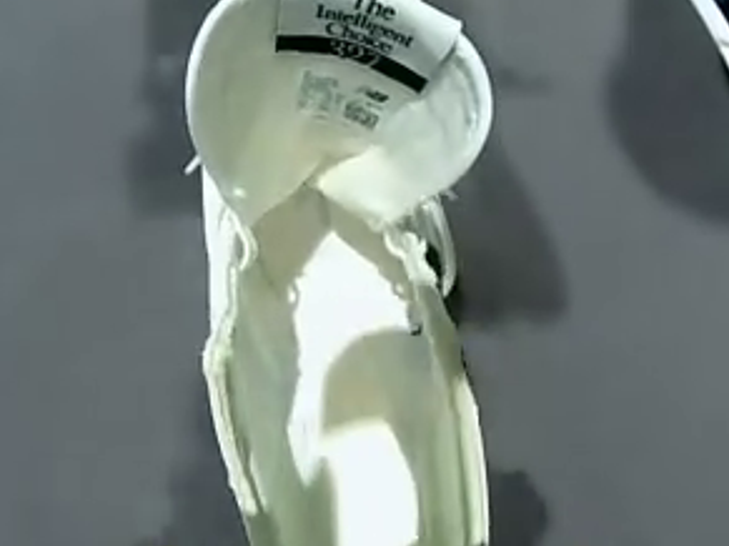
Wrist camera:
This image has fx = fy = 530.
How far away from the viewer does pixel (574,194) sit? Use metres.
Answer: 0.281 metres.
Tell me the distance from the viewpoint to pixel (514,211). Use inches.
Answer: 10.8 inches.
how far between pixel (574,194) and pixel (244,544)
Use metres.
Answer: 0.252 metres.
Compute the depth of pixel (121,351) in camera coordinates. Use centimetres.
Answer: 24.4 centimetres.
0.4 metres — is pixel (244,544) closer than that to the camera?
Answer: Yes.
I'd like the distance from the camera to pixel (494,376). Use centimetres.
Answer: 24.8 centimetres.
